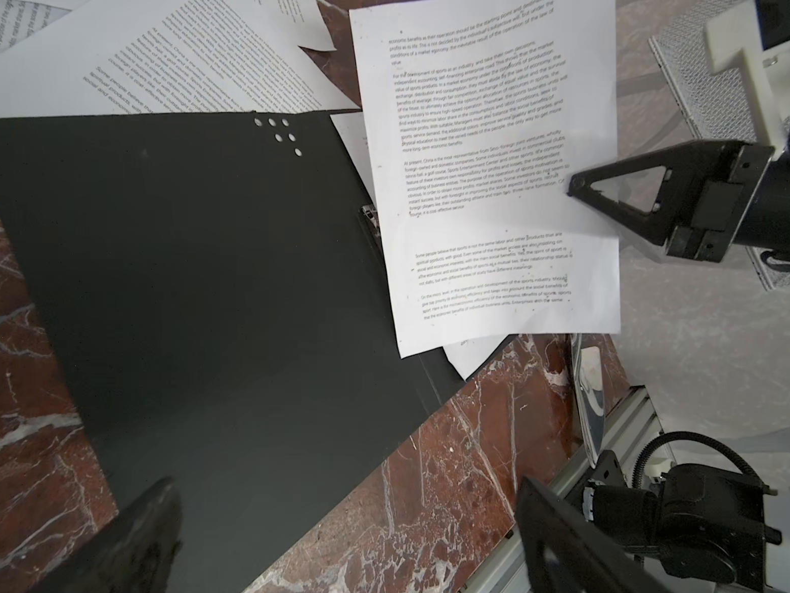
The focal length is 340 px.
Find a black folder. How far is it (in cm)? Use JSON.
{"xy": [199, 260], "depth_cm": 24.9}
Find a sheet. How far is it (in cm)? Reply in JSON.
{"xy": [489, 81], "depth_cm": 30.3}
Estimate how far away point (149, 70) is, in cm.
26.7
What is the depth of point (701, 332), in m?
0.543
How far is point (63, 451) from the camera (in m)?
0.184
